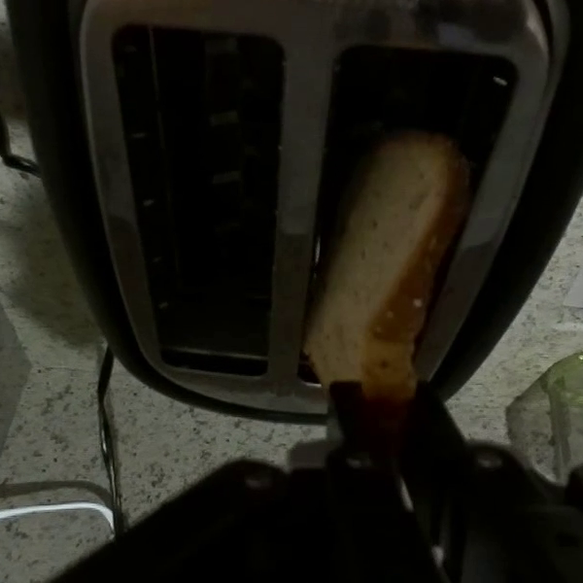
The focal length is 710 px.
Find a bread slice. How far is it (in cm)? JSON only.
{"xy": [406, 202], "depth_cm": 15.2}
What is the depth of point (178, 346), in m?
0.28
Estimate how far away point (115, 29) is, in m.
0.17
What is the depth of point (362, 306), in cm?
16.4
